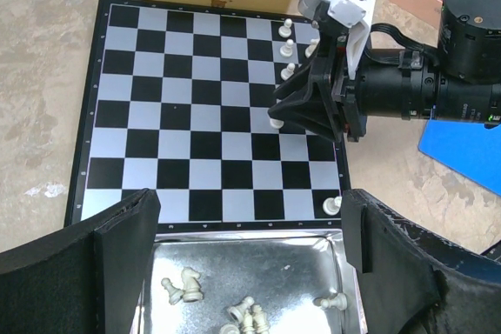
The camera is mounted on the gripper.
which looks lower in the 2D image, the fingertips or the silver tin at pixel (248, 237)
the silver tin at pixel (248, 237)

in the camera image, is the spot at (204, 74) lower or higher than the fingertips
higher

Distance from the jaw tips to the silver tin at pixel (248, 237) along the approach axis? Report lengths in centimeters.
9.1

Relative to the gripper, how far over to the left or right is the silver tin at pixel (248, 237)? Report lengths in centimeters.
1.8 to the left

